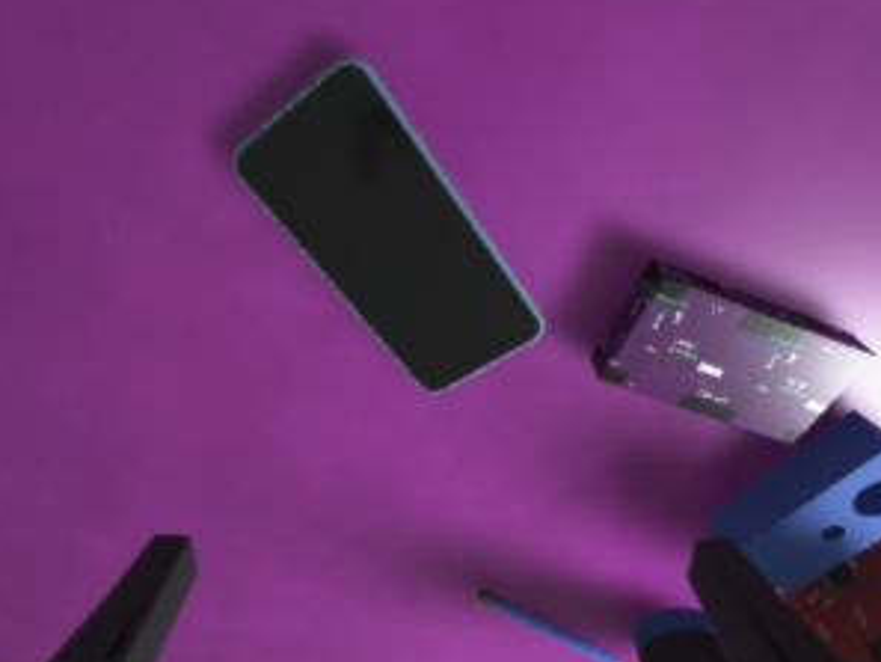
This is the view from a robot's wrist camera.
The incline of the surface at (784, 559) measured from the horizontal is 0 degrees.
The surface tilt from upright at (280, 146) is 90 degrees.
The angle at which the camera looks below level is 60 degrees.
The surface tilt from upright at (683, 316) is 90 degrees.
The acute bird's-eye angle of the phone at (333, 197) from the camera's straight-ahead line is 37 degrees.
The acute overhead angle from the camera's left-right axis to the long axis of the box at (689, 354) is 21 degrees.
